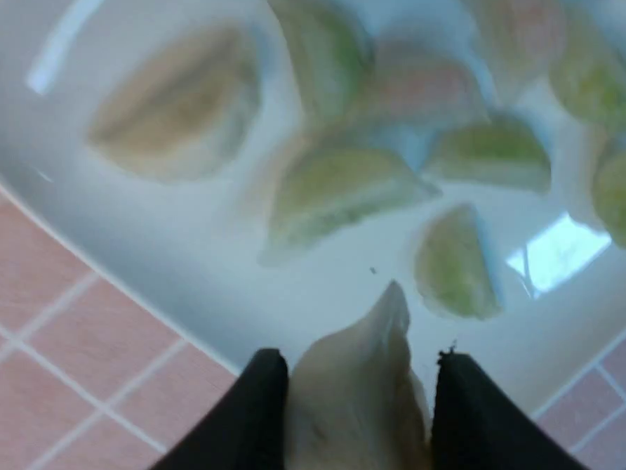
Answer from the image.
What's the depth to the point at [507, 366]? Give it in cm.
23.3 cm.

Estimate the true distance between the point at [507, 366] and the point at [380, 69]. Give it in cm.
12.2 cm.

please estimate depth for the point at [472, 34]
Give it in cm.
19.5 cm.

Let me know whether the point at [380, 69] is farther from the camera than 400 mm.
No.

